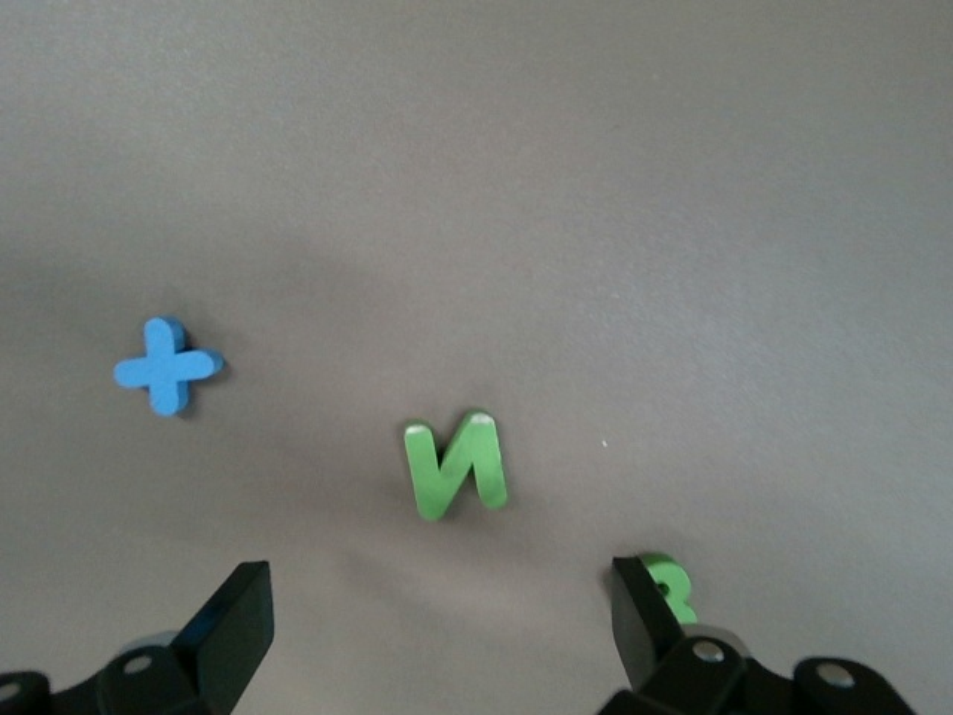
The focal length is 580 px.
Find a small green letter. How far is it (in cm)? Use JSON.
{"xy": [474, 446], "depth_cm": 18.9}
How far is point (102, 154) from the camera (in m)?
0.178
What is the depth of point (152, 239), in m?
0.181
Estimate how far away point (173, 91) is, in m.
0.177
